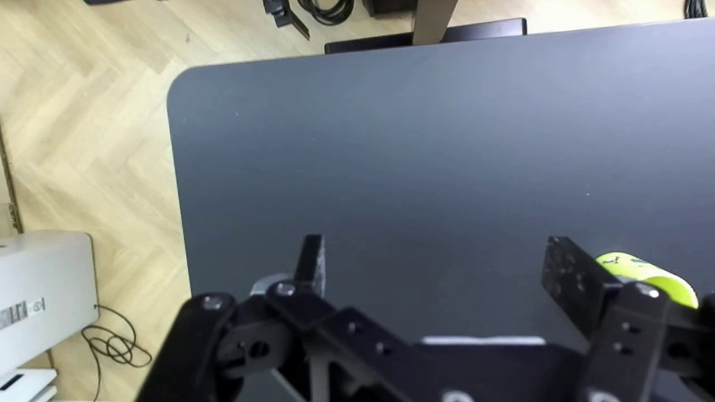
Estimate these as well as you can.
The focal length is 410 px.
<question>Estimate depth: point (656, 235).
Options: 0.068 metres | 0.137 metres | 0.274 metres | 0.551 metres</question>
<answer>0.551 metres</answer>
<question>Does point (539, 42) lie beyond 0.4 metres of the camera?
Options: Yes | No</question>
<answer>Yes</answer>
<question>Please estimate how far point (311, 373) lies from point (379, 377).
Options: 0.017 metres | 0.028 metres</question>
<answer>0.028 metres</answer>
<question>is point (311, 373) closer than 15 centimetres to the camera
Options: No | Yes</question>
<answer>Yes</answer>
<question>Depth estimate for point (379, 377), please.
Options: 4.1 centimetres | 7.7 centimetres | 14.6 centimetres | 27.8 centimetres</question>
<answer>7.7 centimetres</answer>
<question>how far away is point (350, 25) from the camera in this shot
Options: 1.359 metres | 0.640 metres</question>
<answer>1.359 metres</answer>
